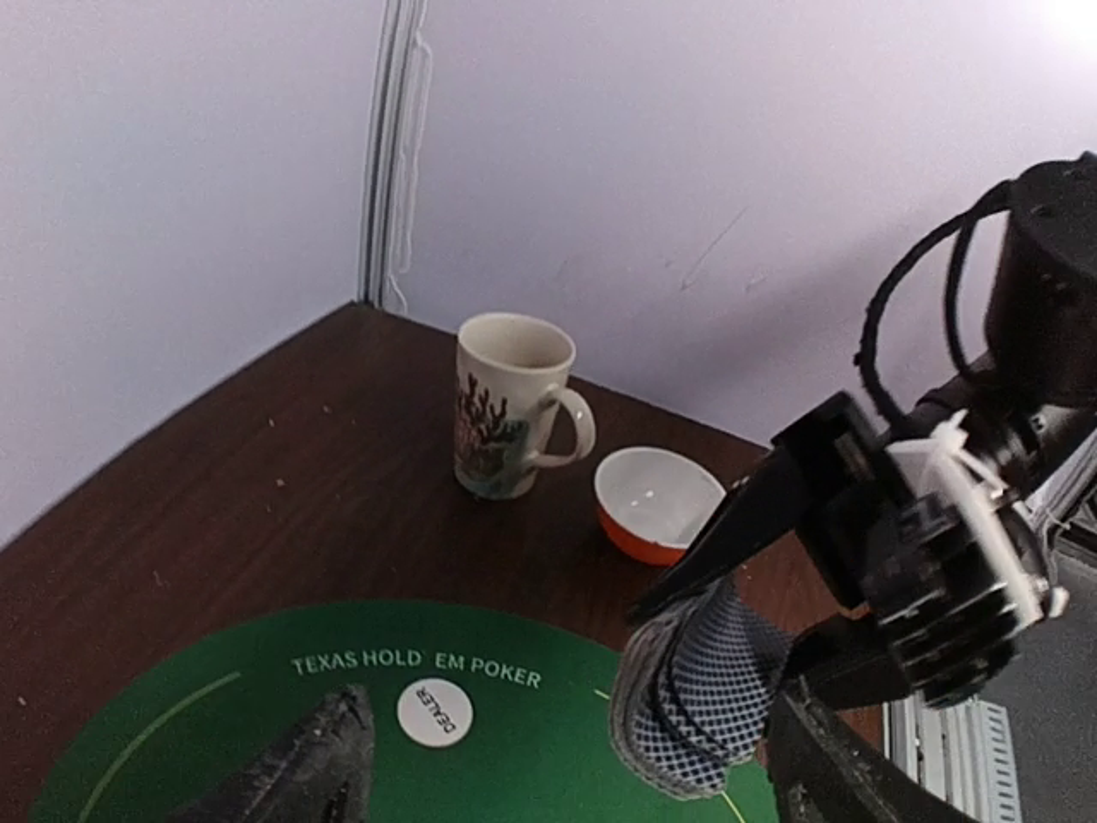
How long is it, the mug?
152 millimetres
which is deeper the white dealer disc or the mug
the mug
